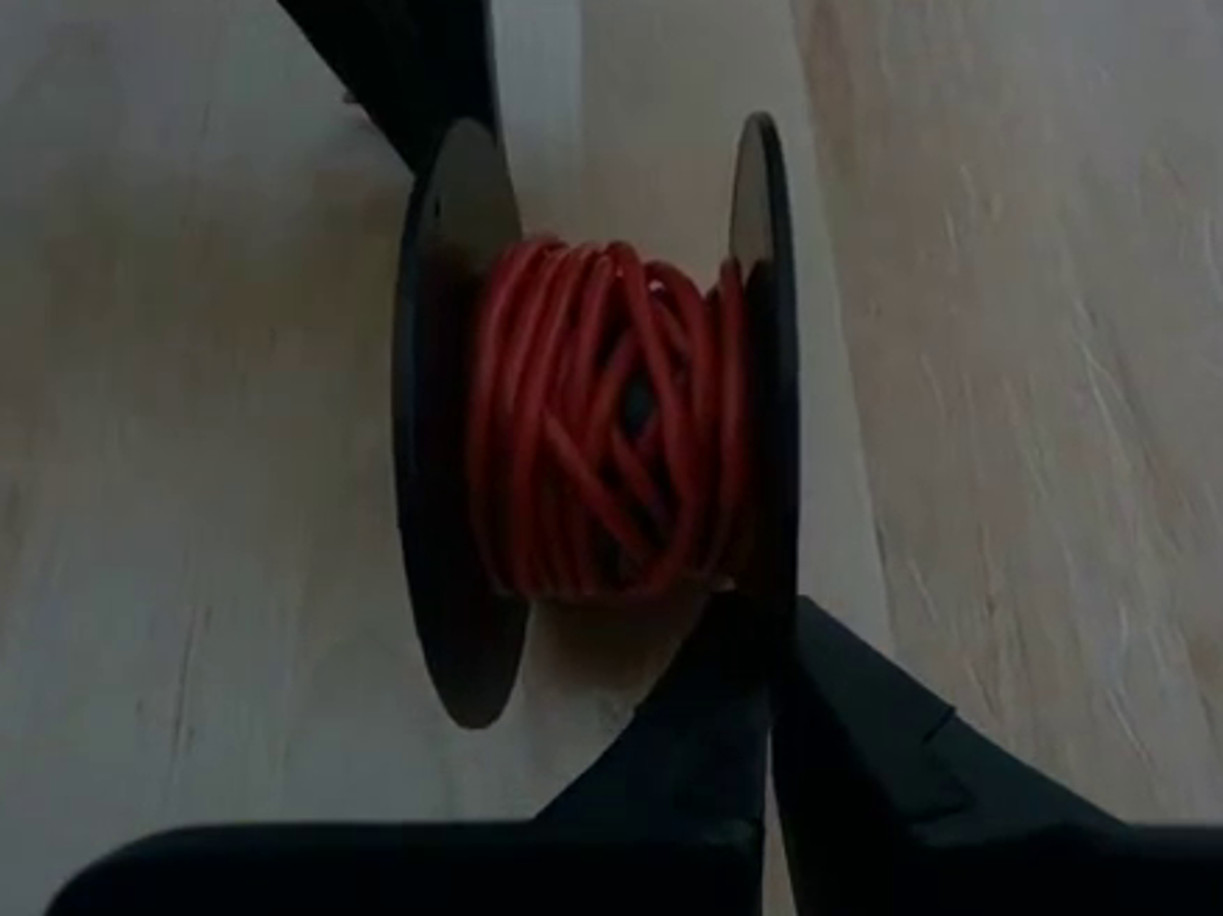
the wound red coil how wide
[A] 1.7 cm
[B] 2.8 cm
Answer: B
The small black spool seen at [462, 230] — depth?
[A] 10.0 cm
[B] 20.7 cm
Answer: A
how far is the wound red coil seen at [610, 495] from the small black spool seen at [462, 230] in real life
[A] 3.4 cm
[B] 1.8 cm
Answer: A
